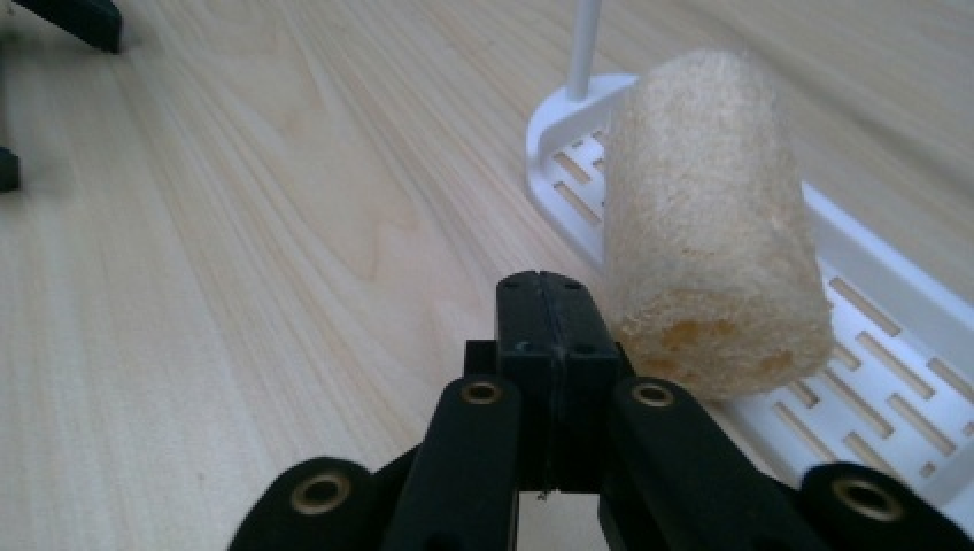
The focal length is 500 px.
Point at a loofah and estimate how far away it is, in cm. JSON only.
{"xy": [706, 230], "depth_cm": 10.7}
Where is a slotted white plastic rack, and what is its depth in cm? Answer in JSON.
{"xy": [883, 301], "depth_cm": 14.5}
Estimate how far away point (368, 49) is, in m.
0.220
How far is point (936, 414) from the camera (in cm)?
13.1
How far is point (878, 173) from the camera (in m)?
0.176
